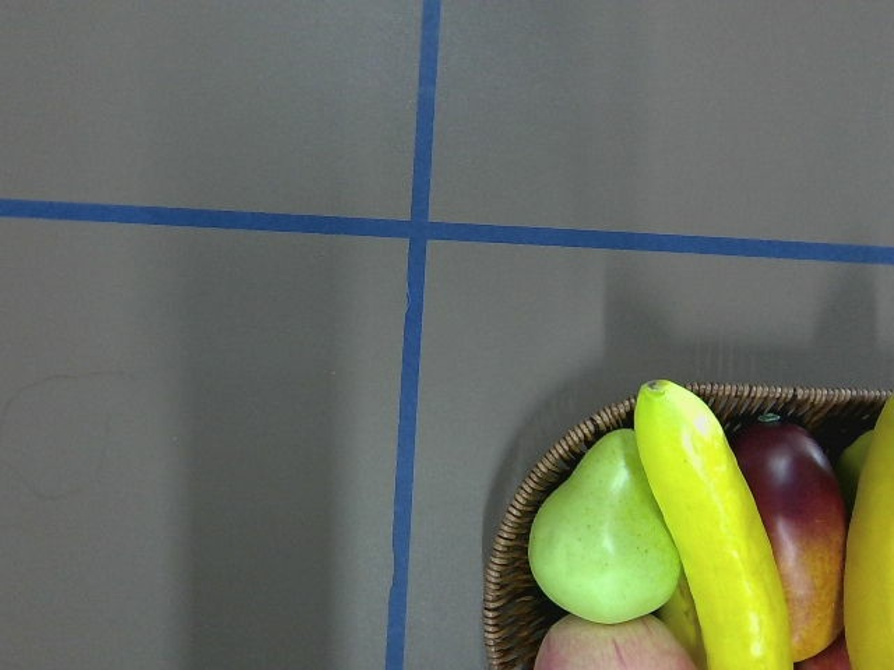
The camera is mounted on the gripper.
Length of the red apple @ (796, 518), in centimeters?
11.1 centimeters
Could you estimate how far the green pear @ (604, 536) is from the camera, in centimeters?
29.9 centimeters
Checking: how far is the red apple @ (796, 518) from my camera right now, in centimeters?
30.7 centimeters
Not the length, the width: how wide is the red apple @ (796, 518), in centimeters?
3.8 centimeters
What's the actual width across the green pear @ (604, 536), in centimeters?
6.8 centimeters
